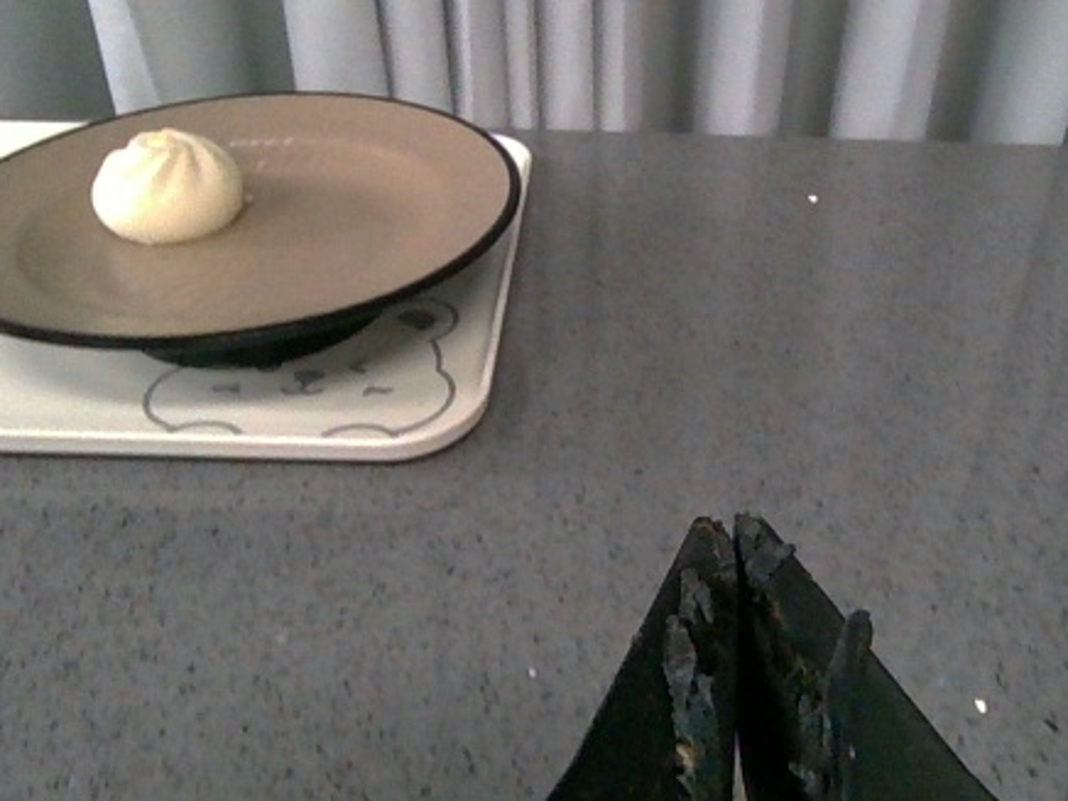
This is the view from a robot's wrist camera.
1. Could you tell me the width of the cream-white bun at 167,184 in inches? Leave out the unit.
2.4
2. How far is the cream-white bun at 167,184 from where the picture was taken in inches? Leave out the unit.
15.7
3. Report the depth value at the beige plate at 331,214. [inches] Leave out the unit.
17.6
